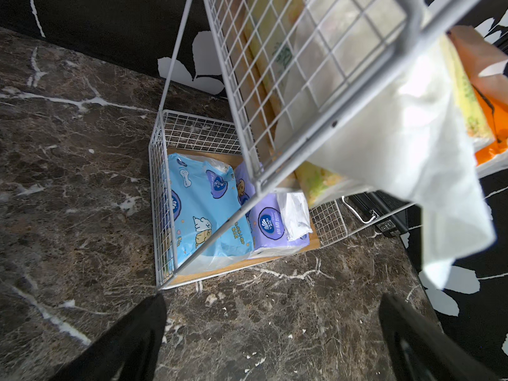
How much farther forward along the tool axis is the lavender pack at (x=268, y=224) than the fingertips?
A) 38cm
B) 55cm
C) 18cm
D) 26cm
C

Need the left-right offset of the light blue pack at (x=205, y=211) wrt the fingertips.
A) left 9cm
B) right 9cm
A

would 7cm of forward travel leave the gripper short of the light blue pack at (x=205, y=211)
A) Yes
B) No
A

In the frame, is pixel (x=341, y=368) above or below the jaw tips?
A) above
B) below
B

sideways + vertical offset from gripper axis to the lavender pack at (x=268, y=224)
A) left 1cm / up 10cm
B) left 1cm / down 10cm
B

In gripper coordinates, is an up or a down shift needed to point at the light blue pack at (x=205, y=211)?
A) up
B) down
B

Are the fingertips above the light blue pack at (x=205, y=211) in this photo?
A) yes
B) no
B

